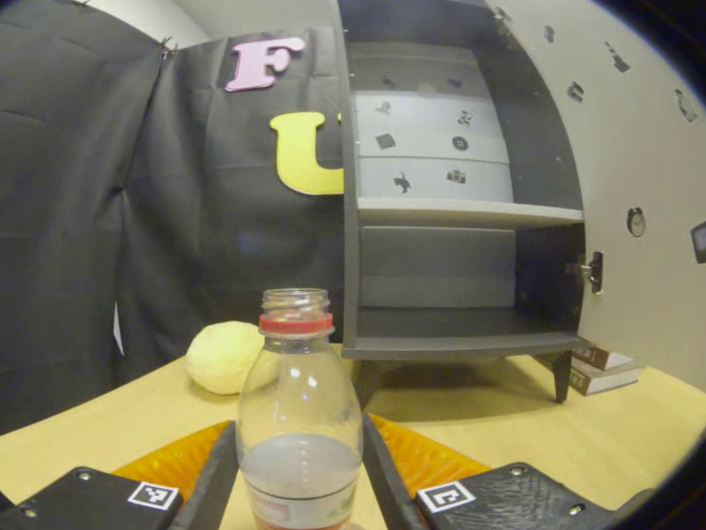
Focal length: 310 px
Q: Which sits further from the lens, the bottle at column 299, row 426 or pixel column 87, row 410?
A: Pixel column 87, row 410.
Q: Depth reading at pixel column 214, row 233? Report lengths in centimetres.
A: 77.0 centimetres.
Q: Which of pixel column 157, row 298 and the cabinet at column 455, row 211 is the camera farther from?
A: Pixel column 157, row 298.
Q: Distance between the bottle at column 299, row 426 and the cabinet at column 455, row 211 please
Report lengths in centimetres.
A: 34.8 centimetres.
Q: Which of pixel column 301, row 467 or the desk at column 152, row 411 is the shorter distance from the camera?
A: Pixel column 301, row 467.
Q: Depth of pixel column 464, row 404 from the viewer? Report lengths in centimetres.
A: 41.7 centimetres.
